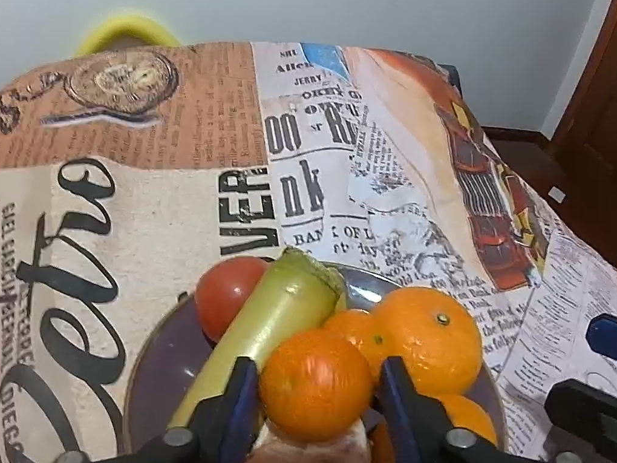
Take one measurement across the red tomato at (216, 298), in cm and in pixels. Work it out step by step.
Physical size ≈ 4.1 cm
Edges: (200, 324), (244, 256)
Size in the image = √((244 − 200)² + (324 − 256)²) = 81 px
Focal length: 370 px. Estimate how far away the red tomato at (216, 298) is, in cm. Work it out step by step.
Distance from the camera = focal length × physical size / size in the image = 370 × 4.1 / 81 = 18.7 cm
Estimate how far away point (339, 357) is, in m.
0.115
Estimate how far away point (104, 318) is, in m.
0.195
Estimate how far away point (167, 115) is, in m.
0.317
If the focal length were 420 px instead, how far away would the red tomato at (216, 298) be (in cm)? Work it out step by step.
Distance from the camera = focal length × physical size / size in the image = 420 × 4.1 / 81 = 21.3 cm
